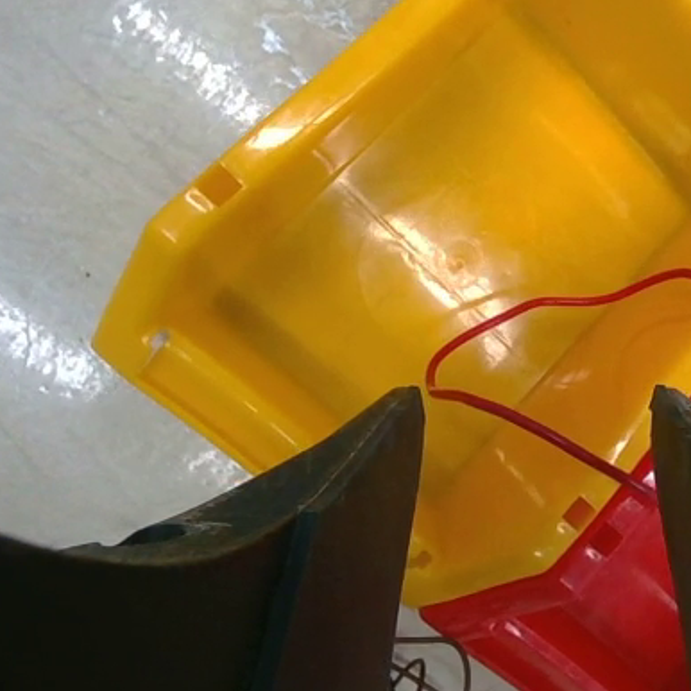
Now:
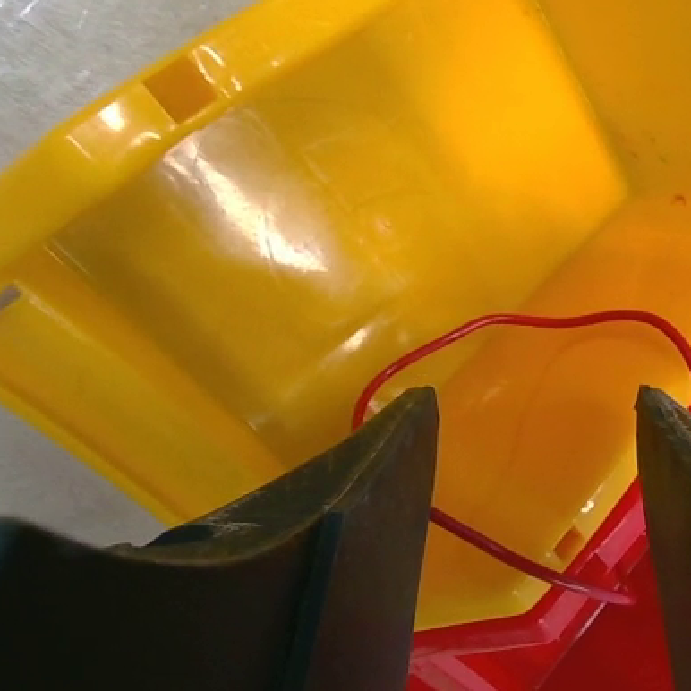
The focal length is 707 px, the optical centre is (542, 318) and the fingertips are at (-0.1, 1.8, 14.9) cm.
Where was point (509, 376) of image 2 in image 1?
[593, 366]
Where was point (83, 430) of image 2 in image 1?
[225, 431]
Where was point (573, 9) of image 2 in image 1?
[592, 59]
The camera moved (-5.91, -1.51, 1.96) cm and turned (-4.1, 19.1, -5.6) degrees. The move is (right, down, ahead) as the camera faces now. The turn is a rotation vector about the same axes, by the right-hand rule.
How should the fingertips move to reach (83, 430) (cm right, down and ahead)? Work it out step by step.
Match in image 1: (225, 431)
Lens distortion: small
With the camera's turn undone = (225, 431) rotated by (4.1, -19.1, 5.6) degrees = (-129, 349)
Shift in x = -129 - 83 = -212 px
Pixels from centre = -129 - 542 = -671 px
Depth = (focal length * move right - pixels from centre * move ahead) / shift = (707 * (-5.91) - (-671) * 1.96) / (-212) = (-4178.37 - (-1315.16)) / (-212) = -2863.21 / (-212) = 13.5 cm
Right of the camera = (x - centre x) * depth / focal length = (83 - 542) * 13.5 / 707 = -8.8 cm
Down from the camera = (y - centre y) * depth / focal length = (430 - 318) * 13.5 / 707 = 2.1 cm
Offset = (right, down, depth) - fingertips = (-8.8, 2.1, 13.5) - (-0.1, 1.8, 14.9) = (-8.7, 0.3, -1.4) cm
Between the fingers? no
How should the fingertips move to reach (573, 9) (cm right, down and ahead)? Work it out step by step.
Match in image 1: (592, 59)
Lens distortion: small
With the camera's turn undone = (592, 59) rotated by (4.1, -19.1, 5.6) degrees = (380, -14)
Shift in x = 380 - 573 = -193 px
Pixels from centre = 380 - 542 = -162 px
Depth = (focal length * move right - pixels from centre * move ahead) / shift = (707 * (-5.91) - (-162) * 1.96) / (-193) = (-4178.37 - (-317.52)) / (-193) = -3860.85 / (-193) = 20.0 cm
Right of the camera = (x - centre x) * depth / focal length = (573 - 542) * 20.0 / 707 = 0.9 cm
Down from the camera = (y - centre y) * depth / focal length = (9 - 318) * 20.0 / 707 = -8.7 cm
Offset = (right, down, depth) - fingertips = (0.9, -8.7, 20.0) - (-0.1, 1.8, 14.9) = (1.0, -10.5, 5.1) cm
Between the fingers? no
